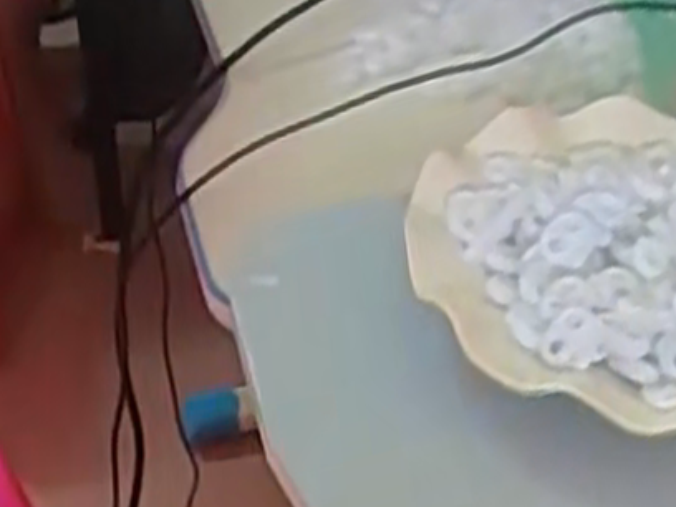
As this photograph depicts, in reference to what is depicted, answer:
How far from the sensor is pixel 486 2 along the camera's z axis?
766 millimetres

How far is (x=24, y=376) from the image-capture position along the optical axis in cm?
150.9

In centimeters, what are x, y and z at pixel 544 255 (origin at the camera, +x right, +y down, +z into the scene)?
(7.2, 0.1, 45.4)

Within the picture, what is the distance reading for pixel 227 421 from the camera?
4.564 ft

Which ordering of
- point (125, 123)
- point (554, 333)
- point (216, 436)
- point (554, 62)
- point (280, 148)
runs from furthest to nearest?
point (125, 123) → point (216, 436) → point (554, 62) → point (280, 148) → point (554, 333)

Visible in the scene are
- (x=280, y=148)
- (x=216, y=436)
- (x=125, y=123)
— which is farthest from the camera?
(x=125, y=123)

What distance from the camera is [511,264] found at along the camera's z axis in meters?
0.457

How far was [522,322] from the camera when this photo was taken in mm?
429

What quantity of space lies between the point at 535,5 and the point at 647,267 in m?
0.370

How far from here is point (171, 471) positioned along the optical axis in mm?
1103

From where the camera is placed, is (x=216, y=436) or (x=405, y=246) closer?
(x=405, y=246)

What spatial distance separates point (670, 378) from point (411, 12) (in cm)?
45.1

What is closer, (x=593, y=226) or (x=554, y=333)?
(x=554, y=333)

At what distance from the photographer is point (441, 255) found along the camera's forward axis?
44.7 cm

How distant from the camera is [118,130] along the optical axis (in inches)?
72.39

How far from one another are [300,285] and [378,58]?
0.274m

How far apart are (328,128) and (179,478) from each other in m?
0.554

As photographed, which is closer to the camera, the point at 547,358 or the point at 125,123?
the point at 547,358

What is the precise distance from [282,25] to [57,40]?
1.352 metres

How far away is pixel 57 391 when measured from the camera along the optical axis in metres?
1.449

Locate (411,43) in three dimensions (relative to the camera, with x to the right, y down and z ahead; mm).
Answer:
(43, -123, 765)

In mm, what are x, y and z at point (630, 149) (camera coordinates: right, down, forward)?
(114, -40, 503)

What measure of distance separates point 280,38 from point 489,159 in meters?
0.280
